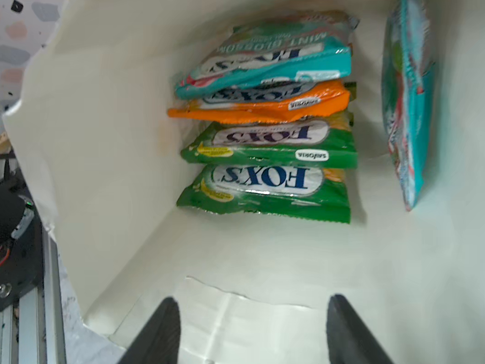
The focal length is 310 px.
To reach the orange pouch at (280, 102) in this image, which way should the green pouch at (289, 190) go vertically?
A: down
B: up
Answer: B
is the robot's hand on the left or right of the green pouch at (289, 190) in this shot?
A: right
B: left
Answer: B
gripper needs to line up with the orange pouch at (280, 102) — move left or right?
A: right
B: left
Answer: A
